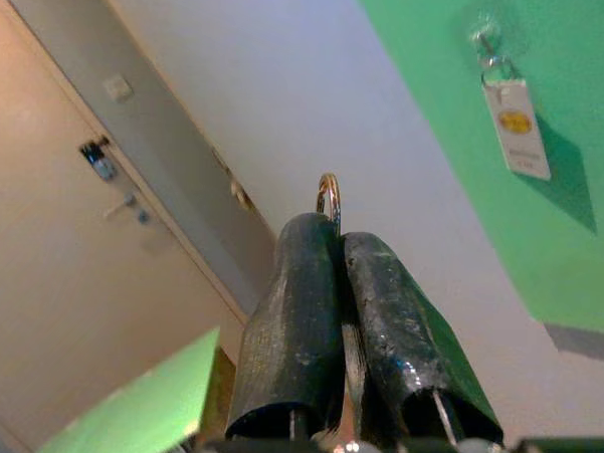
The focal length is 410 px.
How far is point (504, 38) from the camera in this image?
0.28m

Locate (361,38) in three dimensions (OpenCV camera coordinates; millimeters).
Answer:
(57, -183, 397)

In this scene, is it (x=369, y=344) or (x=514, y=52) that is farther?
(x=514, y=52)

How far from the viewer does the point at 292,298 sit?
6.4 centimetres

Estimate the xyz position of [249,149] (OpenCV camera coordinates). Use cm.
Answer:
(-11.3, -16.6, 87.5)

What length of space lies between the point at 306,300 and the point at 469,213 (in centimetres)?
39.4

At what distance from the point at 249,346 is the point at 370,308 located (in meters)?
0.02

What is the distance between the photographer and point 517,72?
28.0 centimetres

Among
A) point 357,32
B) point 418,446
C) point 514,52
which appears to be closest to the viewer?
point 418,446

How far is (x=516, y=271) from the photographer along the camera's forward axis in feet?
1.32

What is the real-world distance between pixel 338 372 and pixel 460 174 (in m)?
0.37

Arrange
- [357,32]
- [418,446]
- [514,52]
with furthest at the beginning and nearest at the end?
1. [357,32]
2. [514,52]
3. [418,446]

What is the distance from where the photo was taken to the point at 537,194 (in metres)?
0.32

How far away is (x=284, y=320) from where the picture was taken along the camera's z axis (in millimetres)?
61

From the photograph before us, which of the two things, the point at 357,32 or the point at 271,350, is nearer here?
the point at 271,350

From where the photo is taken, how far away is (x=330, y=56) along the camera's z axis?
1.483 feet

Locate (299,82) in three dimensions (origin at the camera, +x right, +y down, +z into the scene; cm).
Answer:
(-0.3, -18.9, 53.5)

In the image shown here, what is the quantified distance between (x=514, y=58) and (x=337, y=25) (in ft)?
0.65

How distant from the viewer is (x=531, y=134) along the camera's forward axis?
290mm

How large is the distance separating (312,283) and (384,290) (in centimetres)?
1.2

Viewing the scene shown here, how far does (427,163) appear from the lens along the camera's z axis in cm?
42.6

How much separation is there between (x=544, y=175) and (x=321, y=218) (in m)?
0.27
